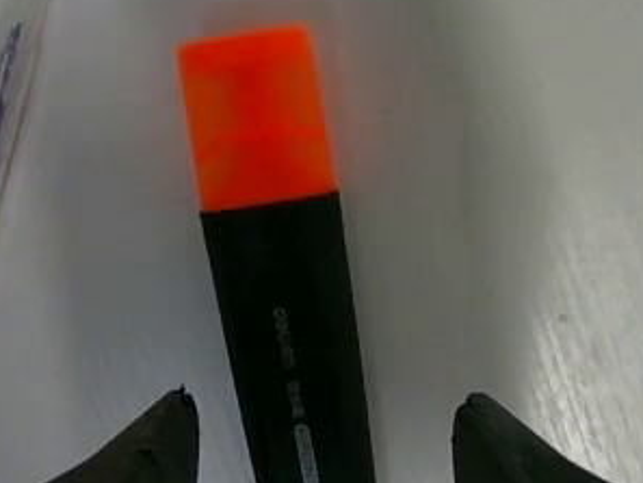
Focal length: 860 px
breadth of the orange cap (centimetres): 2.5
the blue pen z-depth (centimetres): 17.5
